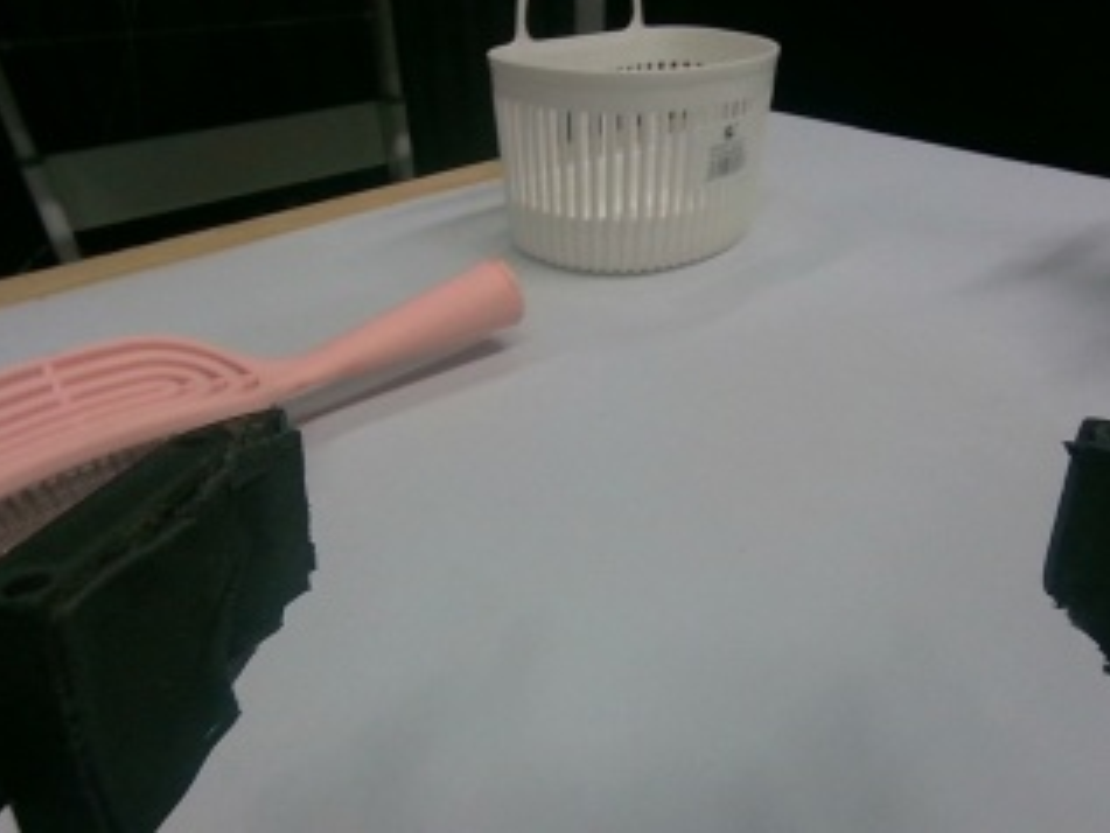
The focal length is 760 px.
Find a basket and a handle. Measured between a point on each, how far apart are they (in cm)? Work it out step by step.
Basket: at (632, 106), depth ≈ 34.6 cm
Handle: at (470, 306), depth ≈ 30.9 cm
Gap in the image plane ≈ 11.7 cm
Depth gap = 34.6 - 30.9 = 3.7 cm
Distance = √(gap in the image plane² + depth gap²) = √(11.7² + 3.7²) = 12.3 cm
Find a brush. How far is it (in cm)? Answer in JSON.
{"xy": [12, 446], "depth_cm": 22.4}
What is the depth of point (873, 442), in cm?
28.0
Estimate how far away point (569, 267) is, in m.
0.41
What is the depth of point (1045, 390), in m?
0.31
